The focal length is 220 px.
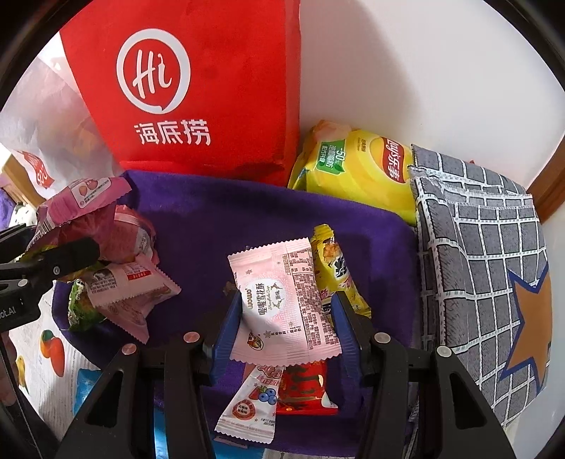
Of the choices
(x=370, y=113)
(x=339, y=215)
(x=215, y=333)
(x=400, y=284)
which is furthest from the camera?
(x=370, y=113)

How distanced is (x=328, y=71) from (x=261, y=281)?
230 mm

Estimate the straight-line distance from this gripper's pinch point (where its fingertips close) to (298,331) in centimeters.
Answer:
3.2

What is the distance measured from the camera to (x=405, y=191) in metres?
0.20

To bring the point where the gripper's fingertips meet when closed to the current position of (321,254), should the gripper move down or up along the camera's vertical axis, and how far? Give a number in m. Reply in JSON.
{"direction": "up", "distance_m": 0.028}

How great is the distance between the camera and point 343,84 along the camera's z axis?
0.649 ft

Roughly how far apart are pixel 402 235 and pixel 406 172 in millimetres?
85

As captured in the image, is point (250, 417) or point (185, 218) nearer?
point (250, 417)

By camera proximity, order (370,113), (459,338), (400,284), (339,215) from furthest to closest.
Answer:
(370,113)
(339,215)
(400,284)
(459,338)

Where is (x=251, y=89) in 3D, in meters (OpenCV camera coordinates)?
(-0.024, -0.101, 0.120)

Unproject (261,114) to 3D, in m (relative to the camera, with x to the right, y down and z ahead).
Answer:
(-0.018, -0.090, 0.138)

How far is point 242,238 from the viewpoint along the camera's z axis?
0.20 m

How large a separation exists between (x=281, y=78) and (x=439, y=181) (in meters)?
0.19

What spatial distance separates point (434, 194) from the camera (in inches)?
6.31

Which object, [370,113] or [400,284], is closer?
[400,284]

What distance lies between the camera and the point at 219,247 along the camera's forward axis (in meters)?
0.20

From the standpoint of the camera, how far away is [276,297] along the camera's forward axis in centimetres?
10.6

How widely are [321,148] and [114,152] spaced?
0.25 m

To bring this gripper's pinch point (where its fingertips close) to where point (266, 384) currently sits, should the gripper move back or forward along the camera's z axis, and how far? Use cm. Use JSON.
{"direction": "back", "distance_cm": 2.0}

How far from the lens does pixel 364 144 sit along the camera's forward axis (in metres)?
0.21

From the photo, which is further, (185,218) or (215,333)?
(185,218)

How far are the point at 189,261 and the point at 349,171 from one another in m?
0.18

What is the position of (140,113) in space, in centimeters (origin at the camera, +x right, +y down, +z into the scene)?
(-13.7, -11.8, 14.3)

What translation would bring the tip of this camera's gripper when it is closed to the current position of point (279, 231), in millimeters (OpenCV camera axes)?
(-8, -44, 75)

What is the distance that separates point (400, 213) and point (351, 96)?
0.15m

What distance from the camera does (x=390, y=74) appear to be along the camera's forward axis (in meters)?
0.17

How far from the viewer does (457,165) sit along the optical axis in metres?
0.19
